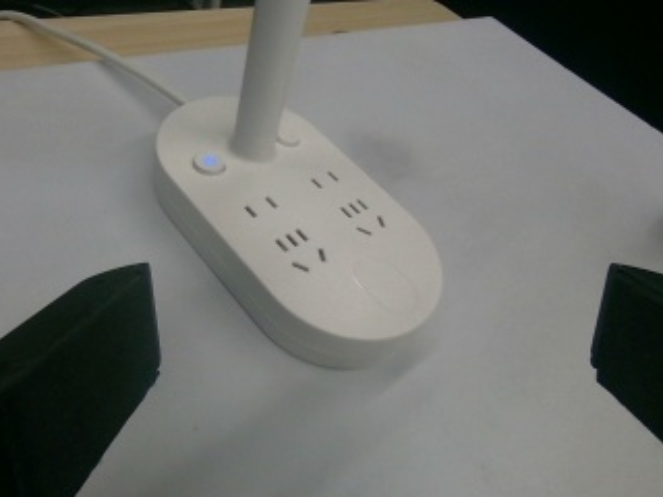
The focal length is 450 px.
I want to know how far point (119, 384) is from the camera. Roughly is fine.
around 74 millimeters
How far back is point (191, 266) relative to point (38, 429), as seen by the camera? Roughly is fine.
around 168 millimeters
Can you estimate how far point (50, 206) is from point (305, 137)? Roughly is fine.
around 138 millimeters
